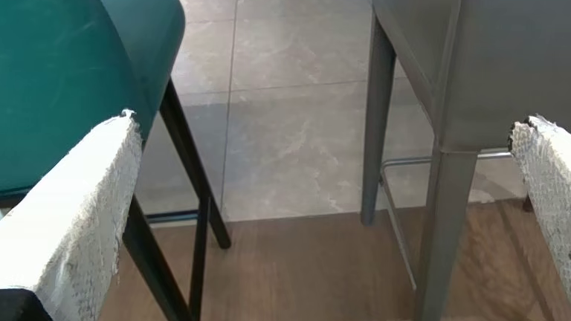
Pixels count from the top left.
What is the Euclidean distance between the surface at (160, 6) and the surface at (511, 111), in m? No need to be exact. 0.47 m
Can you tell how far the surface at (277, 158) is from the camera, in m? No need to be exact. 1.36 m
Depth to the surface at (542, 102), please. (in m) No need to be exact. 0.47 m
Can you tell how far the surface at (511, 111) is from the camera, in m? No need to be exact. 0.47 m
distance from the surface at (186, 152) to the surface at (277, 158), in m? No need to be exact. 0.51 m
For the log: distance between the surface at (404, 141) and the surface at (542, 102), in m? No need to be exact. 0.91 m
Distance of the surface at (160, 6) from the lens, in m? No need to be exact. 0.67 m
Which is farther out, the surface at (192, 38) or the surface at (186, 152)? the surface at (192, 38)
